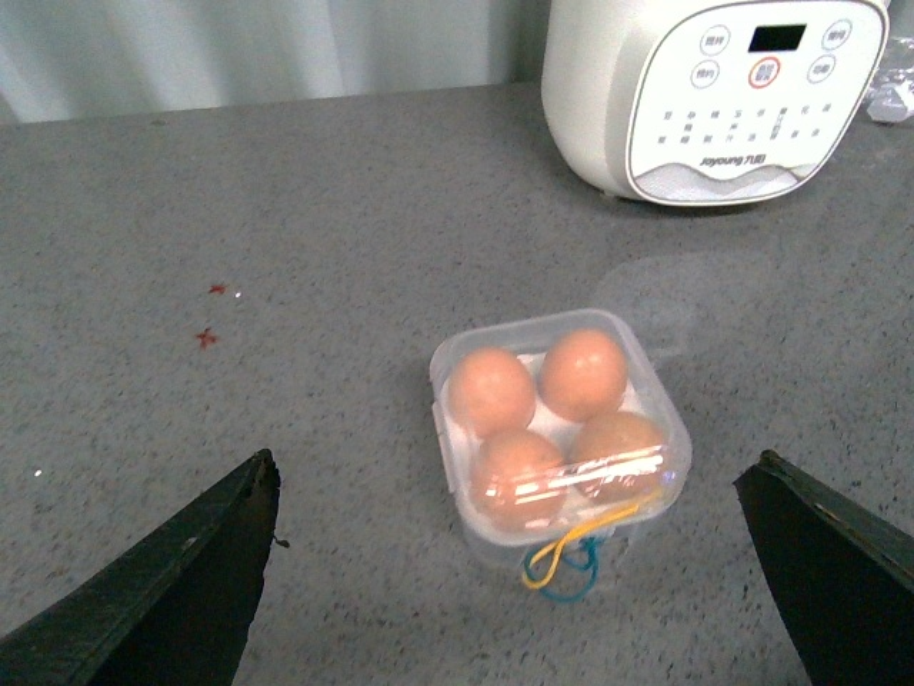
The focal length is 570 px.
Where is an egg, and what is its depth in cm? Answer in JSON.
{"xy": [586, 368], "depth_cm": 26.2}
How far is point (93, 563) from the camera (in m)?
0.259
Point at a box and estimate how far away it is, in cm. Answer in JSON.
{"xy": [566, 493], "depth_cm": 22.4}
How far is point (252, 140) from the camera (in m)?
0.537
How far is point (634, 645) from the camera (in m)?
0.234
